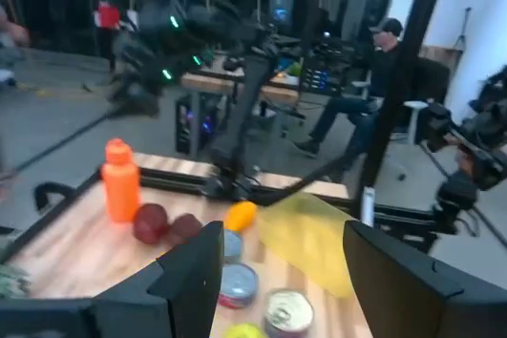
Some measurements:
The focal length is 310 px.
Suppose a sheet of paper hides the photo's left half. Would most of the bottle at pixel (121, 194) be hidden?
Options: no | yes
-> yes
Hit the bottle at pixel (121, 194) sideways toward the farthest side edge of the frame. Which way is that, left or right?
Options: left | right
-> right
